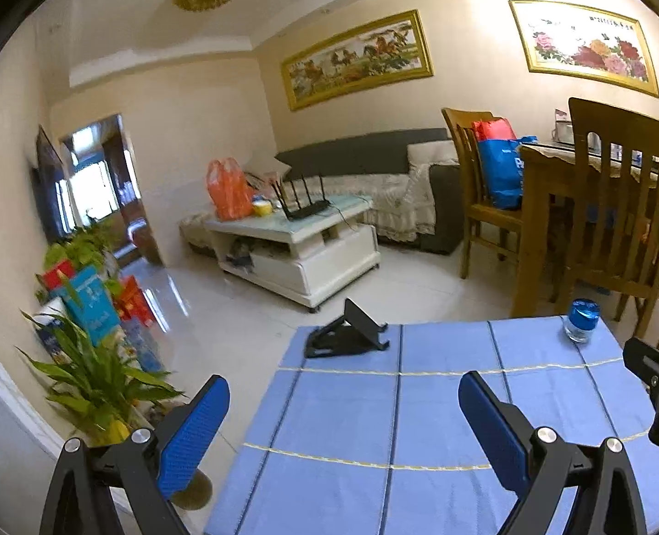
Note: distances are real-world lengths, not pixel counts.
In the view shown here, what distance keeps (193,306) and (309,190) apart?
138.8cm

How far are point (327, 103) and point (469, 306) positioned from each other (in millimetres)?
2646

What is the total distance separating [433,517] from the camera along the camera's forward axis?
18.9cm

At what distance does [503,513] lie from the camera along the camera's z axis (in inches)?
6.42

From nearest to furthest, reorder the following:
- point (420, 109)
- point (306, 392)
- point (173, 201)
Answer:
point (306, 392)
point (420, 109)
point (173, 201)

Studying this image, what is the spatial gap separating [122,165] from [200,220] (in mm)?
1939

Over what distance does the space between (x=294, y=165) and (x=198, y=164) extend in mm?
1159

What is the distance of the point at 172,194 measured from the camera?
2773 millimetres

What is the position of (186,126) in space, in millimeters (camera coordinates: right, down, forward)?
(-1666, -1688, 2697)

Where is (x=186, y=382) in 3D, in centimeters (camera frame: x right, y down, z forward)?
(-68.0, 51.7, 111.6)

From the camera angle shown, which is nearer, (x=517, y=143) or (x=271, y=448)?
(x=271, y=448)

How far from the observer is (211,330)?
1480mm

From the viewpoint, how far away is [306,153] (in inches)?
120.47

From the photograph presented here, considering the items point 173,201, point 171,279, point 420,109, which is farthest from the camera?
point 173,201

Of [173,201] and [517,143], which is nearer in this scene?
[517,143]

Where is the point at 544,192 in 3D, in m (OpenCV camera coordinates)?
(0.647, -0.253, 0.658)

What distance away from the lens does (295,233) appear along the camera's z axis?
126.2 centimetres

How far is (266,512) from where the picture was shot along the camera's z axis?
0.23 meters

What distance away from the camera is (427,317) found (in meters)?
1.20

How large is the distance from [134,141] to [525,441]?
344.9 centimetres

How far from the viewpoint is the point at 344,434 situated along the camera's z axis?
0.32 m

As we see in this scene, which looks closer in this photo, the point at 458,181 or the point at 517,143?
the point at 517,143
